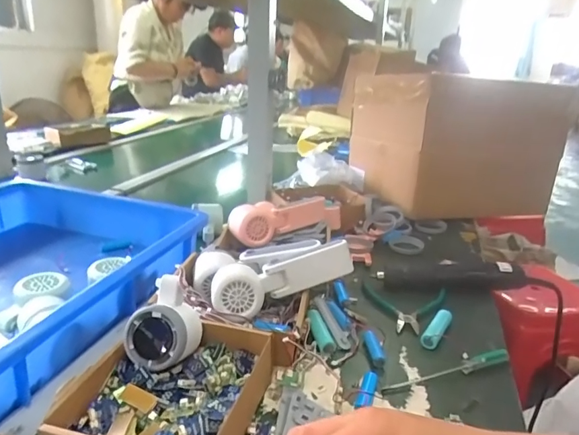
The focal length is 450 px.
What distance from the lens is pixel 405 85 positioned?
2.821 ft

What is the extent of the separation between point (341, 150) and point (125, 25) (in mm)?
1296

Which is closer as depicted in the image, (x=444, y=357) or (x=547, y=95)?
(x=444, y=357)

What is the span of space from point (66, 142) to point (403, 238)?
1087 millimetres

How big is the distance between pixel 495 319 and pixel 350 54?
189.6 cm

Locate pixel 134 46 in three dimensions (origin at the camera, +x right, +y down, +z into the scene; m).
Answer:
(-0.754, -0.831, 2.162)

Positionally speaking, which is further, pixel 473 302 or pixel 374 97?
pixel 374 97

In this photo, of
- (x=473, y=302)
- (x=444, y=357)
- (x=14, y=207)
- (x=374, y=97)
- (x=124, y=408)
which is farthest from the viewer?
(x=374, y=97)

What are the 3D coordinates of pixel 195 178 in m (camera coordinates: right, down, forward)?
(-0.350, -0.144, 1.656)

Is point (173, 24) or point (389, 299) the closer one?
point (389, 299)

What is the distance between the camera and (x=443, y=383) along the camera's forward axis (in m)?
0.459

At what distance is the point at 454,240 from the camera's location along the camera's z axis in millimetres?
837

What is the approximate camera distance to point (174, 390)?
0.388 metres

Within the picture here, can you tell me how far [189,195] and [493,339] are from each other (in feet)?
4.552

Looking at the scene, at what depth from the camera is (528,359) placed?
1197 mm

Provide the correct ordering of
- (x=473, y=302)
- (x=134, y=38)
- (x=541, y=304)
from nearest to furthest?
(x=473, y=302), (x=541, y=304), (x=134, y=38)

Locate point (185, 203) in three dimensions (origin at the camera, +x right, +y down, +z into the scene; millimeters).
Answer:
(-419, -58, 1791)

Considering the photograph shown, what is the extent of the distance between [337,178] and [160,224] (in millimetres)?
426

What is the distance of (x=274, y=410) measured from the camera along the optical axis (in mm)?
415

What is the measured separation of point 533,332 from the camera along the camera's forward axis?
117.6 cm

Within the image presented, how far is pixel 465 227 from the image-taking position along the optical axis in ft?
2.902

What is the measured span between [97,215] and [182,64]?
1826 mm

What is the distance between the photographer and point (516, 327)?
118.2 cm
